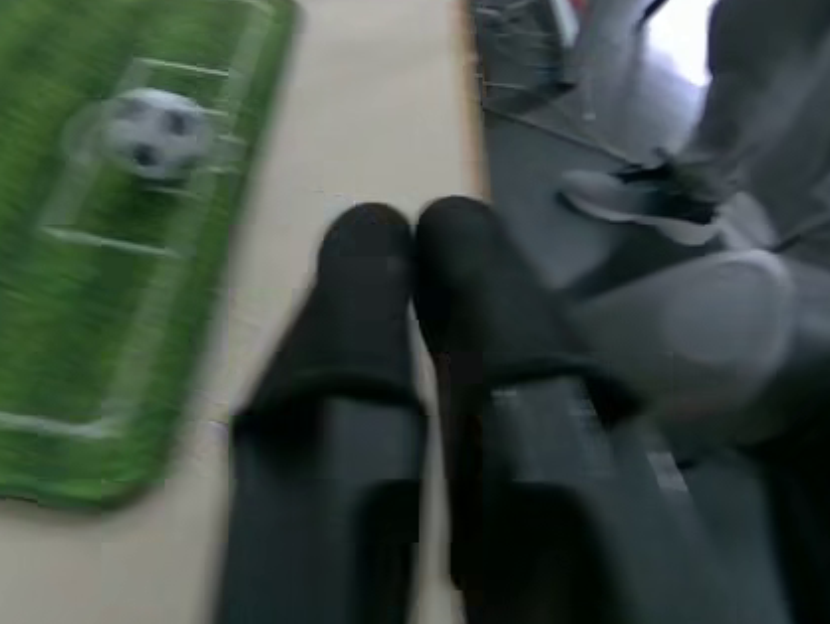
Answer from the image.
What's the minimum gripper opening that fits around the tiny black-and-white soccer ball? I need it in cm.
2.7 centimetres
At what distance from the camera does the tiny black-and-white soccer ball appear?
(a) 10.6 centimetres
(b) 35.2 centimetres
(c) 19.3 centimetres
c
